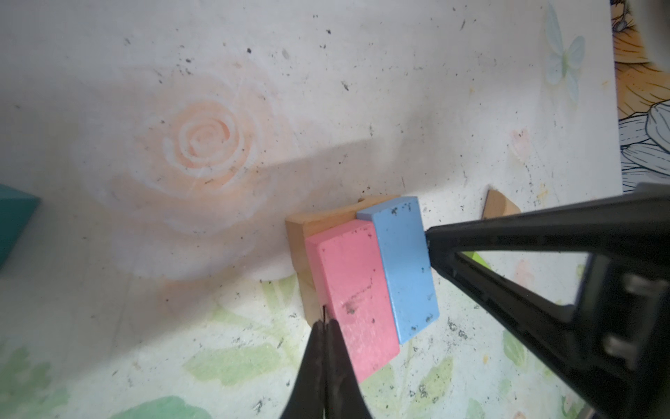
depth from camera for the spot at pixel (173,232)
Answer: 0.108 meters
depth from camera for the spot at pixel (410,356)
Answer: 0.174 meters
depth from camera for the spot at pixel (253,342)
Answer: 0.124 meters
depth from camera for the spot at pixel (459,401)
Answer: 0.199 meters
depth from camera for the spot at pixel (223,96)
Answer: 0.117 meters
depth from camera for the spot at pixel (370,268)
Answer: 0.102 meters
